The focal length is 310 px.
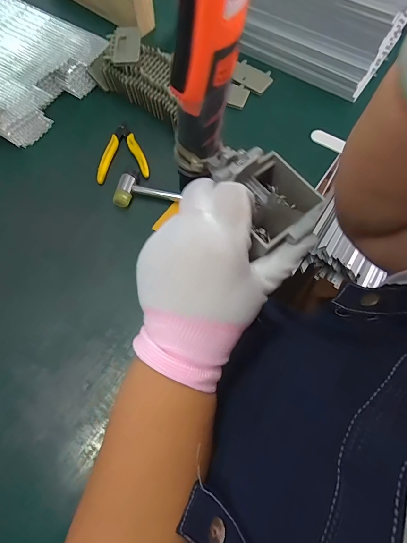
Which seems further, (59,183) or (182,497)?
(59,183)

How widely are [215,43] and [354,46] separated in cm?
43.4

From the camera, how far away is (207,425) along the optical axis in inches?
7.93

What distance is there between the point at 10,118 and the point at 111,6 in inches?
12.44

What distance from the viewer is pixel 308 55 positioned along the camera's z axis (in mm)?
517

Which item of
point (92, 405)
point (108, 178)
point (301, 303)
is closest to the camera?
point (92, 405)

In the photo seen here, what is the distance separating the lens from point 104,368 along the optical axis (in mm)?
378

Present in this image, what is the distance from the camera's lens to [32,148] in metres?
0.501

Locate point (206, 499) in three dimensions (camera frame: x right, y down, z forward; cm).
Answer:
(0.1, 13.1, 17.9)

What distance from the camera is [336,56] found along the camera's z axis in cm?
49.4

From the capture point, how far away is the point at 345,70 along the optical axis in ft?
1.646

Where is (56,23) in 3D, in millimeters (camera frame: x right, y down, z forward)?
(-245, -414, 518)

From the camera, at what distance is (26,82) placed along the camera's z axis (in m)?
0.481

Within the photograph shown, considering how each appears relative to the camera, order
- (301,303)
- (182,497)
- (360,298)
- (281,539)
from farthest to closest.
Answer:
(301,303) → (360,298) → (182,497) → (281,539)

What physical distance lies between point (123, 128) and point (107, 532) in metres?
0.514

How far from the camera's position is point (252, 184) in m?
0.223

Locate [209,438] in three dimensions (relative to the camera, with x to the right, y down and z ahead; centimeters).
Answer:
(0.4, 10.6, 19.7)

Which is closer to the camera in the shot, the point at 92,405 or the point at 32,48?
the point at 92,405

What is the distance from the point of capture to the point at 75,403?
364 mm

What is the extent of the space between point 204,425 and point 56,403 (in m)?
0.243

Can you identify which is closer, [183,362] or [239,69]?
[183,362]

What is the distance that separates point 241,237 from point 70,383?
0.302 m

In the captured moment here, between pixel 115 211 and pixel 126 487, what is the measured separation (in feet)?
1.156
